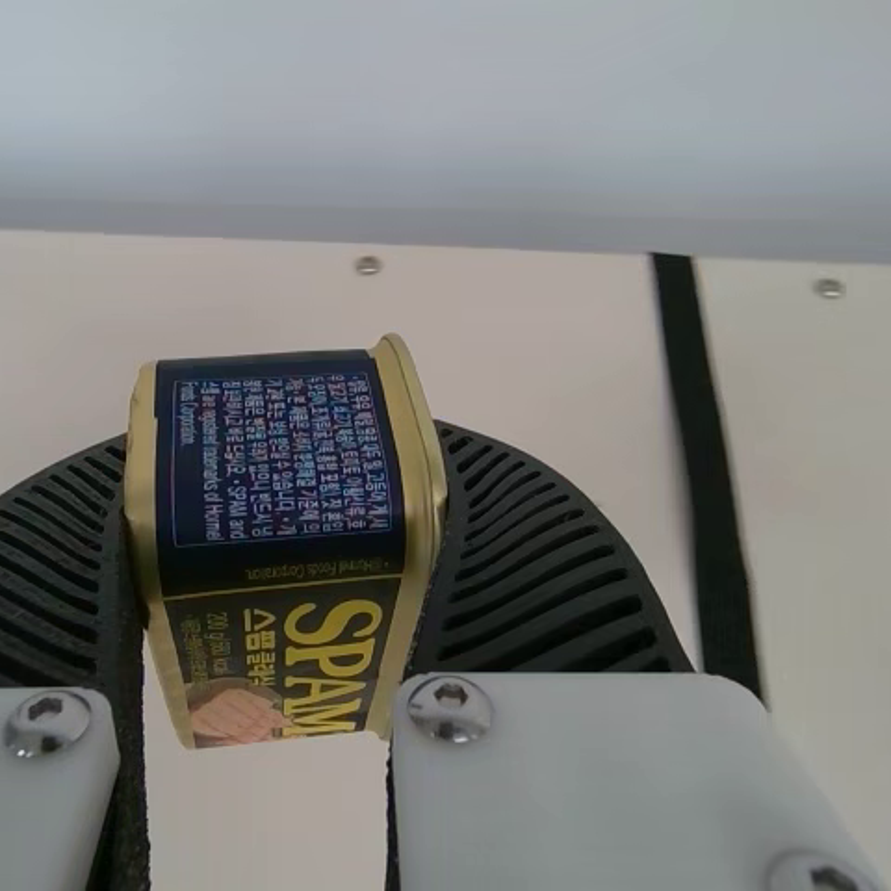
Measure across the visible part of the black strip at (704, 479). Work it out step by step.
Actual span ≈ 2.3 cm
Edges: (686, 482), (732, 475)
Span in the image = √((732 - 686)² + (482 - 475)²) = 47 px
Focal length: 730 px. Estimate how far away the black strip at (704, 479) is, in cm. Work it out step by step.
Depth = focal length · actual span / span in the image = 730 · 2.3 / 47 = 35.7 cm
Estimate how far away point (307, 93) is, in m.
0.42
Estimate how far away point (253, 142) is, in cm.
44.9
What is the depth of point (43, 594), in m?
0.09
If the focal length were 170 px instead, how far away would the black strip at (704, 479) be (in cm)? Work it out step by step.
Depth = focal length · actual span / span in the image = 170 · 2.3 / 47 = 8.3 cm
